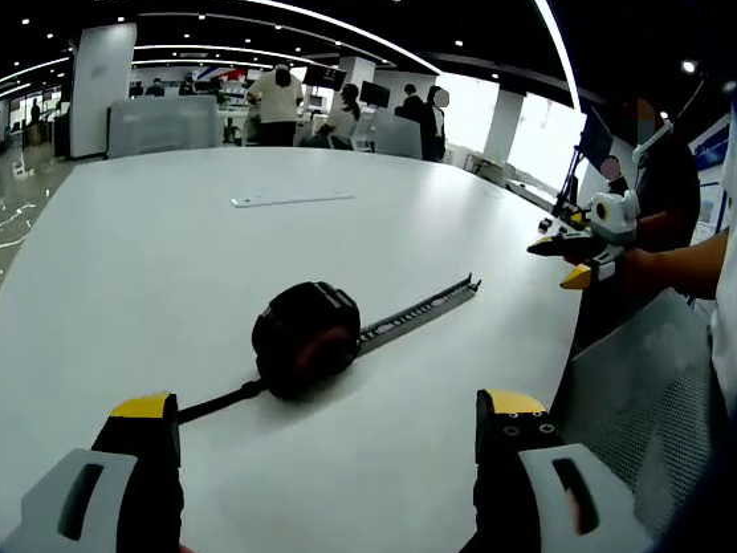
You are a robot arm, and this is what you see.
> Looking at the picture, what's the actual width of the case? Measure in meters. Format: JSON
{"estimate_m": 0.090}
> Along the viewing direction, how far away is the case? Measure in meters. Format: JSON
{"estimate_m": 0.184}
